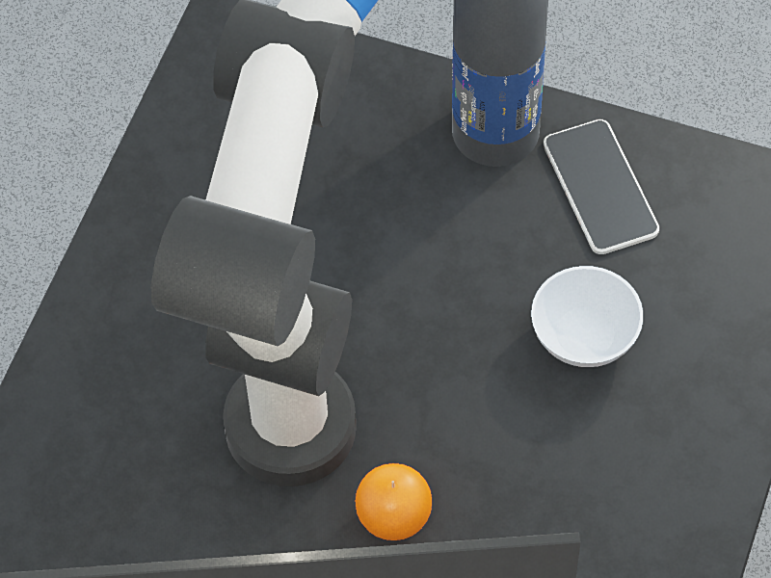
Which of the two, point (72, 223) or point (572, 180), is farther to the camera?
point (72, 223)

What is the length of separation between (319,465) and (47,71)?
4.632 ft

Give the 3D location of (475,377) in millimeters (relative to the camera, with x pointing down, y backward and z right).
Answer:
(83, -2266, 85)

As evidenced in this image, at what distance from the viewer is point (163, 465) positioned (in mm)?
2226

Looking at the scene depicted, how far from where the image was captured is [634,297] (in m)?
2.262

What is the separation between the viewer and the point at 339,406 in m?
2.214

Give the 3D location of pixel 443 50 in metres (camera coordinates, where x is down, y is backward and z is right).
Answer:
(-0.343, -3.454, 0.084)

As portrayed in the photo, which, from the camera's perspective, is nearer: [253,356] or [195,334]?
[253,356]

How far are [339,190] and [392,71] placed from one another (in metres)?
0.152

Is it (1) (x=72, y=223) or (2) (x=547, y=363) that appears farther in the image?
(1) (x=72, y=223)

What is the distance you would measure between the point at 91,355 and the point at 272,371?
30.2 centimetres

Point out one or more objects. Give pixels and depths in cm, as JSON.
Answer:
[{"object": "phone", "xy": [600, 187], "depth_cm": 236.0}]

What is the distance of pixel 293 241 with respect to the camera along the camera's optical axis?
1825 mm

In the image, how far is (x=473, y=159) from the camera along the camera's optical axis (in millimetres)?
2385

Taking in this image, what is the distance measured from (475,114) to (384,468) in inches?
14.83

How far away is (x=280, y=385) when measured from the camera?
2.092m

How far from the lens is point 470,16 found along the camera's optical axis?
2.188 meters

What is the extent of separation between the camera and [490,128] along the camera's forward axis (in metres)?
2.327
